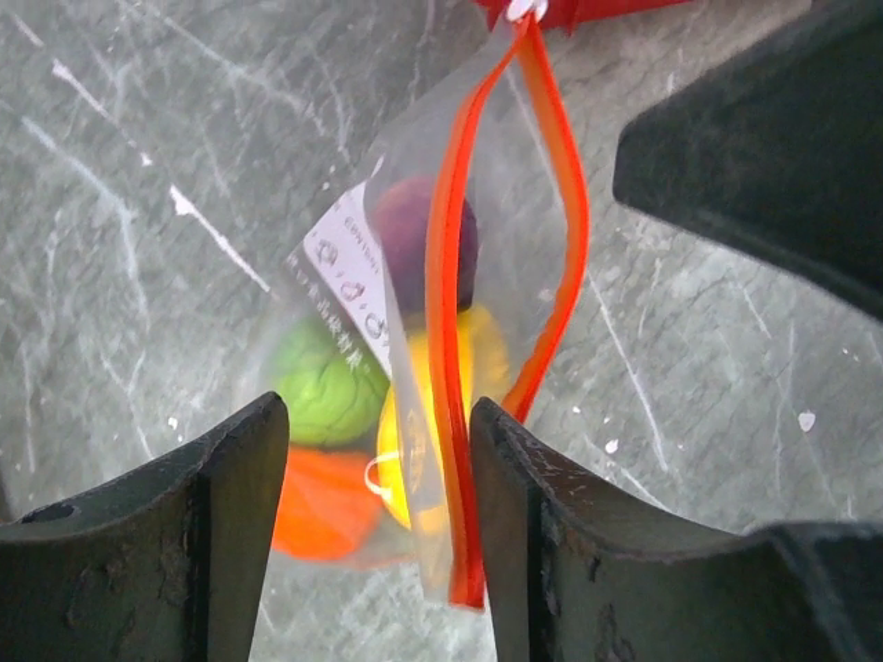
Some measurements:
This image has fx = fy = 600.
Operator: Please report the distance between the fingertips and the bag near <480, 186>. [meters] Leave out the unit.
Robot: 0.231
